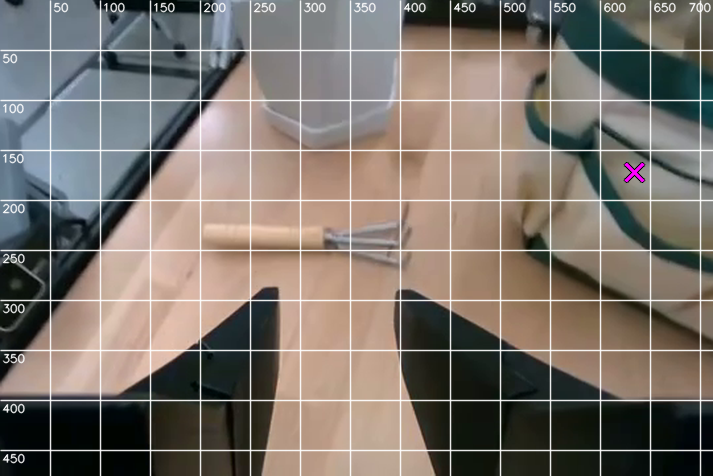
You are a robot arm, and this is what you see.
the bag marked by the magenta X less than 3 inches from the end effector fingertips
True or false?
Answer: False.
